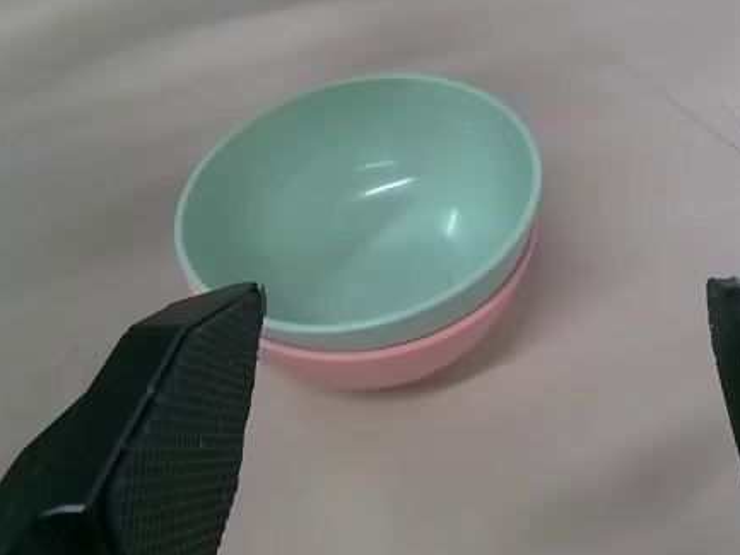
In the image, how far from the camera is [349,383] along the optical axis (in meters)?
0.223

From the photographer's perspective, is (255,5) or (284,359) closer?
(284,359)

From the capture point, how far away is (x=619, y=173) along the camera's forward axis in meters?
0.330

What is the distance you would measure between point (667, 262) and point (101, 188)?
0.927 ft

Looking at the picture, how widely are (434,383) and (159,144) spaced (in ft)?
0.702

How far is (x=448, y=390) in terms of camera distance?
10.30 inches

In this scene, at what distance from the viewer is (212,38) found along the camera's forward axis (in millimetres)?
443

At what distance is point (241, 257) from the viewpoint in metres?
0.264

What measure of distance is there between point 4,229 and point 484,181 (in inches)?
9.44

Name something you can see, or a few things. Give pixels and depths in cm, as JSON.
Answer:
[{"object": "pink bowl", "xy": [402, 354], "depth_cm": 21.1}]

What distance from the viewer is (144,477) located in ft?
0.213

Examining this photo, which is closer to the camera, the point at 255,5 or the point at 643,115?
the point at 643,115

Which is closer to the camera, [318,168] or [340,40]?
[318,168]

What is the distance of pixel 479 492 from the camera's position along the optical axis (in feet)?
0.776

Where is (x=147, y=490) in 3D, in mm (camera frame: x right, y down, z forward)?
(-20, 20, 66)

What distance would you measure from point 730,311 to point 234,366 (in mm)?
69

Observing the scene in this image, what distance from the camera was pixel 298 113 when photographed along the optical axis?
0.278 m

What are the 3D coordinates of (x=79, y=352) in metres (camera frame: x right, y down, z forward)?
(-0.121, 0.031, 0.294)
